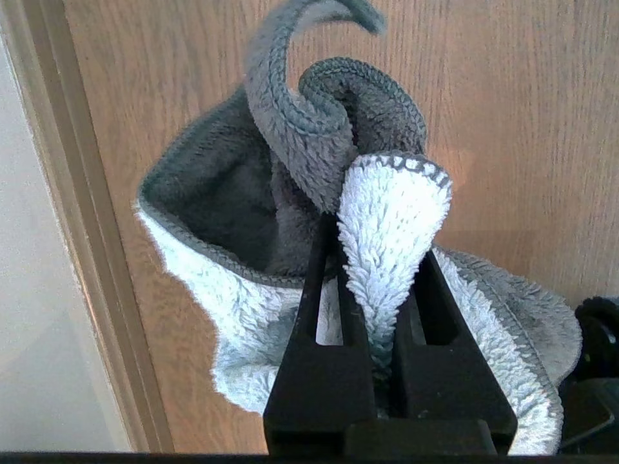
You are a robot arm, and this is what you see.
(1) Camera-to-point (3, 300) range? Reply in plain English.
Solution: The depth of point (3, 300) is 0.43 m.
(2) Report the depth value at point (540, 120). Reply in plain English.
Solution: The distance from the camera to point (540, 120) comes out to 0.44 m.
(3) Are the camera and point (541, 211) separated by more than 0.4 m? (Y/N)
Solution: Y
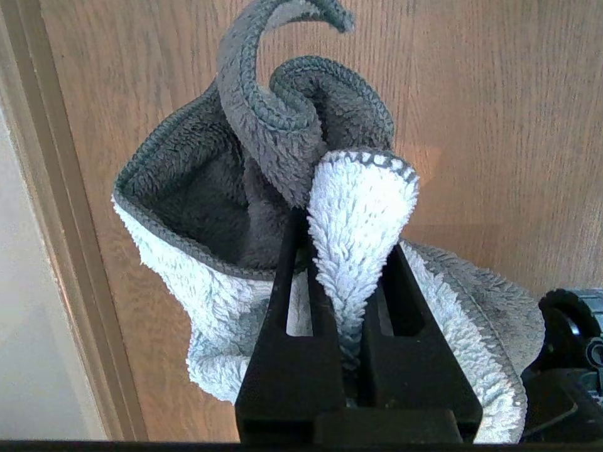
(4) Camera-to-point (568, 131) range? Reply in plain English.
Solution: The depth of point (568, 131) is 0.46 m.
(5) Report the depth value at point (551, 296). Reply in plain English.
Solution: The distance from the camera to point (551, 296) comes out to 0.51 m.
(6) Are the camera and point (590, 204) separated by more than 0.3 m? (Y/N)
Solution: Y
